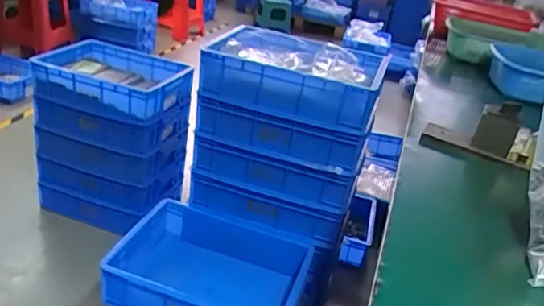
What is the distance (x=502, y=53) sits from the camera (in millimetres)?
1038

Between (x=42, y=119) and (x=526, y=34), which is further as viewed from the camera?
(x=42, y=119)

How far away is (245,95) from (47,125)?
28.15 inches

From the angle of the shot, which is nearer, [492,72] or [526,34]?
[492,72]

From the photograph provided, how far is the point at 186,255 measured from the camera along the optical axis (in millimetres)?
1307

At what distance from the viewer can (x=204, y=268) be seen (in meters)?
1.293

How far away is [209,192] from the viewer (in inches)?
49.78

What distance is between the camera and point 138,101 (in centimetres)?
143.0

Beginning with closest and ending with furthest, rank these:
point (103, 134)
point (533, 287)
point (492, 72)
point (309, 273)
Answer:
point (533, 287), point (492, 72), point (309, 273), point (103, 134)

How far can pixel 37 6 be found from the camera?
2627mm

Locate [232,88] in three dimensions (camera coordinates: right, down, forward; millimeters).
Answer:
(-88, -144, 1158)

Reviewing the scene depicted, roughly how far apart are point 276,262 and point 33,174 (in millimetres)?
1333

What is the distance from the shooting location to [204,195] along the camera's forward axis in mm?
1273

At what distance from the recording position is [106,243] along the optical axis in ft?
5.450

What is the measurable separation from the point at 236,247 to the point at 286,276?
0.468ft

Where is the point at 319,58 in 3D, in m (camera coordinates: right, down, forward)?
(0.117, -0.232, 1.257)

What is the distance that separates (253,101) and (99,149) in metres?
0.593

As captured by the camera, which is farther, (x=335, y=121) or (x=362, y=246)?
(x=362, y=246)

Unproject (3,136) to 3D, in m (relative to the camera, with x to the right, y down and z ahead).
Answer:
(-1.088, -0.067, 2.080)

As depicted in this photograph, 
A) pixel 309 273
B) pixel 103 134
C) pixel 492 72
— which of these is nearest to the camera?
pixel 492 72

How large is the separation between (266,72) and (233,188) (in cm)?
30.6

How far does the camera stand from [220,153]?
1.226m

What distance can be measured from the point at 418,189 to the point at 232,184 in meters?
0.638
